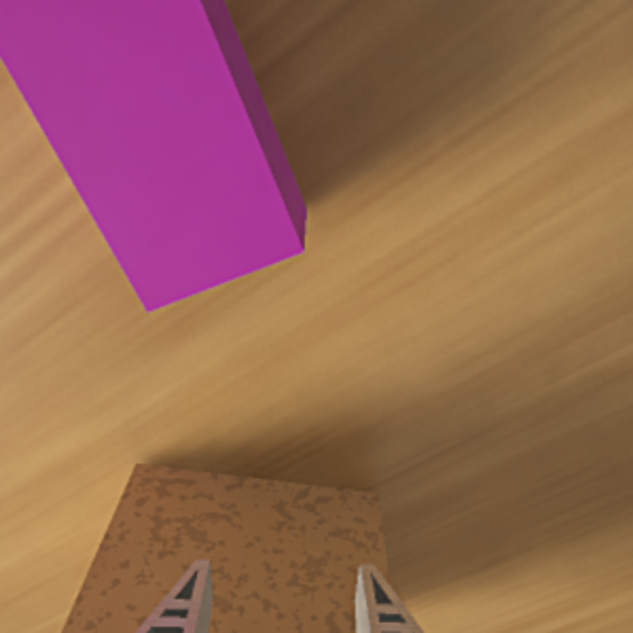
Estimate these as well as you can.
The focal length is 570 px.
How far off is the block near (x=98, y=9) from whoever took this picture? The distance from the camera to the block near (x=98, y=9) is 9 cm.
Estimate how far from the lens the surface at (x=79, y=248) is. The camera is separated from the surface at (x=79, y=248) by 13 cm.
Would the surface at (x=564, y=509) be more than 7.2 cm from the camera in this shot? Yes
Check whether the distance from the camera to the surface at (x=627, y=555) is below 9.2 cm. No
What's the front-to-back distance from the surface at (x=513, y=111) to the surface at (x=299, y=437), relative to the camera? In this image, the surface at (x=299, y=437) is behind the surface at (x=513, y=111) by roughly 3 cm.
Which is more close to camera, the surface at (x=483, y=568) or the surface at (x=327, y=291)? The nearer to the camera, of the surface at (x=483, y=568) and the surface at (x=327, y=291), is the surface at (x=327, y=291).
